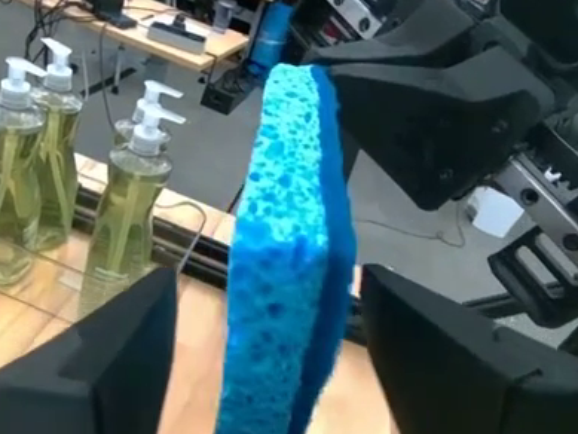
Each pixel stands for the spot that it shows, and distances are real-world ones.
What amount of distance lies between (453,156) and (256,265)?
137mm

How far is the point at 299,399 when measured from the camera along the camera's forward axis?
0.253 feet

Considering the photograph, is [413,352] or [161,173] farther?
[161,173]

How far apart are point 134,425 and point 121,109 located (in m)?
3.11

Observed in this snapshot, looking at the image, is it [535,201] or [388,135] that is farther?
[535,201]

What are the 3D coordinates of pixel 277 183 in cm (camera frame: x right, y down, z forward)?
(-0.2, -0.6, 8.0)

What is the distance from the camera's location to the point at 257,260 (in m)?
0.07

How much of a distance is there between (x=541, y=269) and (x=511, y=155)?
0.150ft

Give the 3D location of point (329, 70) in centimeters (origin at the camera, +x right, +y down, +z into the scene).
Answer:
(1.1, -4.3, 14.3)

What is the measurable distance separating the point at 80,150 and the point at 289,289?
2.54 metres

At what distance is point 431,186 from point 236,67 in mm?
2109

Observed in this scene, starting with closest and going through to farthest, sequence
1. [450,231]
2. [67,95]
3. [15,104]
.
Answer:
[15,104] → [67,95] → [450,231]

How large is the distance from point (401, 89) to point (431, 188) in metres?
0.05

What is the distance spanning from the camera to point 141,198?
458 mm

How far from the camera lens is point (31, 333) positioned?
473mm

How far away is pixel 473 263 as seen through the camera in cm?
301.3

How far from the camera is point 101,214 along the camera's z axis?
1.570 ft

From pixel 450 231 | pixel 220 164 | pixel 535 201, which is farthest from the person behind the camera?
pixel 450 231

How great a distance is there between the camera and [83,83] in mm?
3001

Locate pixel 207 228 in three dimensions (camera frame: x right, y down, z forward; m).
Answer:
(-0.127, 0.017, 0.730)

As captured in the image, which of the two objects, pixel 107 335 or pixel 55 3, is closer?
pixel 107 335

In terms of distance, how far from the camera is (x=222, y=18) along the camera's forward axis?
213.3 centimetres

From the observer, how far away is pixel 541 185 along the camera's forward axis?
0.611 feet
